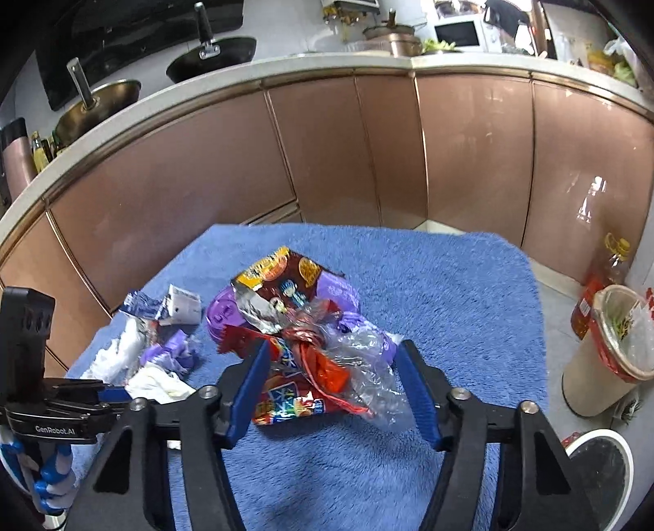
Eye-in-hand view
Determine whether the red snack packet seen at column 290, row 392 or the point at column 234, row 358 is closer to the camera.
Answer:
the red snack packet seen at column 290, row 392
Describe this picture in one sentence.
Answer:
A wide-angle view of a kitchen shows crumpled wrappers, plastic bags and tissues on a blue towel-like surface between black and blue gripper jaws, with glossy brown cabinets and a cluttered countertop behind.
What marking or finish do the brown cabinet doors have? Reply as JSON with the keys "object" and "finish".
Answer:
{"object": "brown cabinet doors", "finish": "glossy, with light reflections"}
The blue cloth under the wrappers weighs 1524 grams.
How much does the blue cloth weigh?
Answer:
1524 grams
